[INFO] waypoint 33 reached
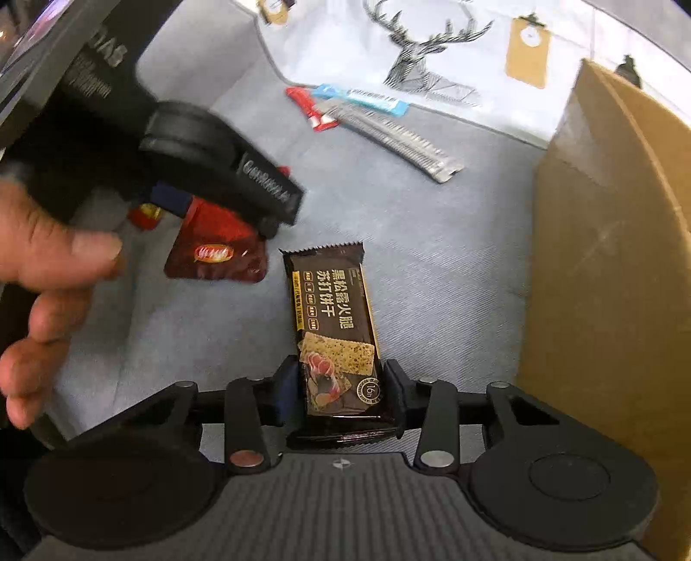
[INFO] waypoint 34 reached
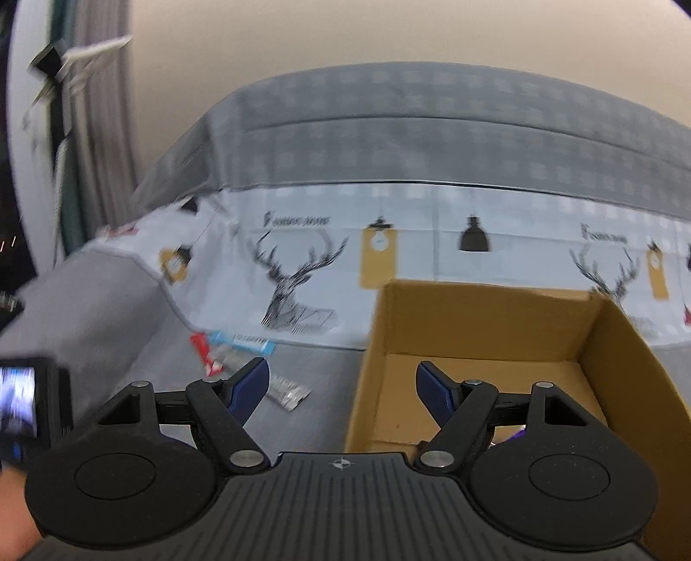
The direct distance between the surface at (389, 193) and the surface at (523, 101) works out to 0.339 m.
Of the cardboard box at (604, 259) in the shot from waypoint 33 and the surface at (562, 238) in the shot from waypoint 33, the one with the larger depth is the surface at (562, 238) in the shot from waypoint 33.
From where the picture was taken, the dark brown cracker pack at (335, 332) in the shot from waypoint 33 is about 0.142 m away.
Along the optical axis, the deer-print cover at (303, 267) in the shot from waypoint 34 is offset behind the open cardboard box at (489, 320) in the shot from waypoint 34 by 0.229 m.
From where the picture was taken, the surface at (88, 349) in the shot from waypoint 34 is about 0.301 m away.
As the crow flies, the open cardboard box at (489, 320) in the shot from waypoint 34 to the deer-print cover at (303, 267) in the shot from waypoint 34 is 0.342 m.
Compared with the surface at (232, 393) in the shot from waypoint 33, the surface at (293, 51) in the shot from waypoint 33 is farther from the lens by 0.250 m.
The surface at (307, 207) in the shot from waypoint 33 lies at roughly 0.241 m from the camera.
